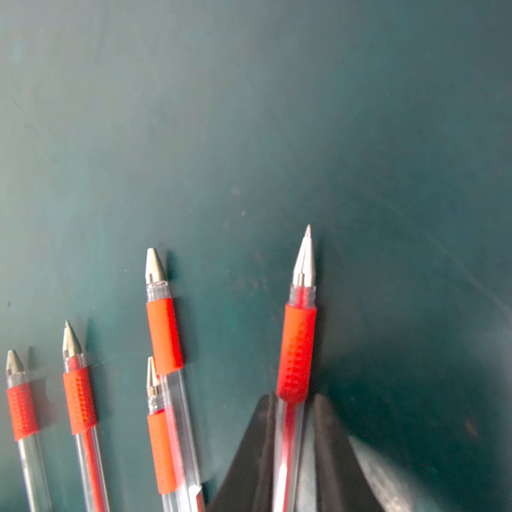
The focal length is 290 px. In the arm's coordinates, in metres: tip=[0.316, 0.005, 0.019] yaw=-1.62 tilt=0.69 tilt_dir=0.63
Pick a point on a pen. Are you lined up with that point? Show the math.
Pen: pixel (297, 350)
Going straight down, the gripper lands at: (301, 403)
Gap right in the picture ≈ 0.002 m
Gap up in the picture ≈ 0.019 m
Picture right, in the arm's axes = (cos(yaw), sin(yaw)) = (cos(-1.62), sin(-1.62)) = (-0.049, -0.999)
Picture up, in the arm's axes = (-sin(yaw), cos(yaw)) = (0.999, -0.049)
Move = gap right × picture right + gap up × picture up = 0.002 × (-0.049, -0.999) + 0.019 × (0.999, -0.049) = (0.019, -0.003) m
Target = tip + move = (0.316, 0.005) + (0.019, -0.003) = (0.335, 0.002) m
Length of the move = √(0.019² + (-0.003)²) = 0.019 m
Lined up (within 0.02 m)? 0.019 < 0.02, so yes
